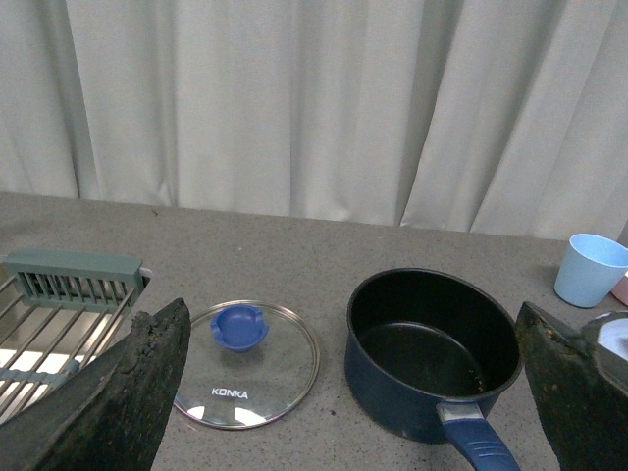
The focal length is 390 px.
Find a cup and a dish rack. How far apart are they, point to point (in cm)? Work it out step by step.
Cup: pixel (594, 265), depth ≈ 51.0 cm
Dish rack: pixel (66, 301), depth ≈ 59.8 cm
Difference across the image ≈ 75.2 cm
Depth difference = 59.8 − 51.0 = 8.8 cm
Total distance = √(difference across the image² + depth difference²) = √(75.2² + 8.8²) = 75.7 cm
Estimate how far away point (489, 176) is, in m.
0.655
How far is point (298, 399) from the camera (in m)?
0.395
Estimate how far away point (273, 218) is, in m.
0.703
